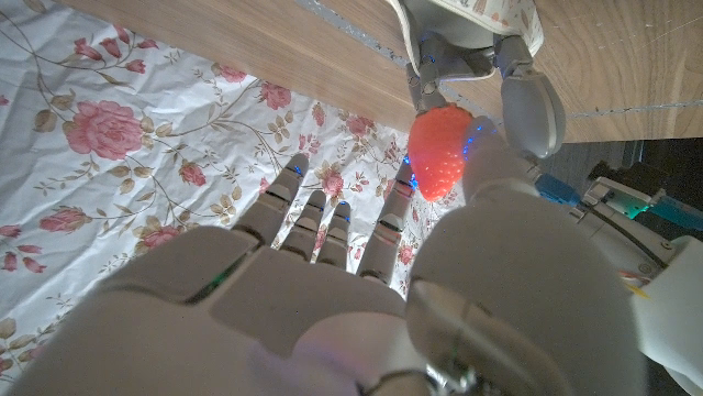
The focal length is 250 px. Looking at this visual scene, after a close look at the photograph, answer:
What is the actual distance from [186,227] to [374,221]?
1.334 ft

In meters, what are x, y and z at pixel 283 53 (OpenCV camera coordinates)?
(-0.107, -0.210, 0.365)

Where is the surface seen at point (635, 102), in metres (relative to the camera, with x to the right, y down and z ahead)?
(0.422, -0.145, 0.371)

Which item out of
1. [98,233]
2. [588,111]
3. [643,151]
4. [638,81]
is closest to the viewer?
[638,81]

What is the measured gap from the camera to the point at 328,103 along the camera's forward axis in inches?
22.24

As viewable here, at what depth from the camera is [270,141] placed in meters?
0.495

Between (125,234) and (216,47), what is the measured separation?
0.310m

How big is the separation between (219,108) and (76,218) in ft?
0.839

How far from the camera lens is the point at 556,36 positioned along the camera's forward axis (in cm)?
25.6

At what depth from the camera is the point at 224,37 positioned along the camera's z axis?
34.6 cm

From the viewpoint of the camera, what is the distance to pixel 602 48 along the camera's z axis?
10.40 inches

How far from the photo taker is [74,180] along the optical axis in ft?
1.149

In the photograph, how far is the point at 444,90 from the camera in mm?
415

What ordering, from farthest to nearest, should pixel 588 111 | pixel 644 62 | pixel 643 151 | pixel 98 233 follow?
pixel 643 151 > pixel 588 111 > pixel 98 233 > pixel 644 62

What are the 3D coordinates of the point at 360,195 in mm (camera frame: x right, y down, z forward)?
(13, -27, 622)

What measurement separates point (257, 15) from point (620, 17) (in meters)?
0.360

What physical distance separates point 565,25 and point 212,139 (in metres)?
0.508

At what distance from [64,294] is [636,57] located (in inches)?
30.95

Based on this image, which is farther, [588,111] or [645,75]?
[588,111]

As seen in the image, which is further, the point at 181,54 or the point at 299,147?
the point at 299,147

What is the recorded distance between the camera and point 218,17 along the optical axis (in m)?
0.299

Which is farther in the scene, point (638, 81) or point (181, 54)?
point (181, 54)

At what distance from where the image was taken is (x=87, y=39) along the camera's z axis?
1.119 ft
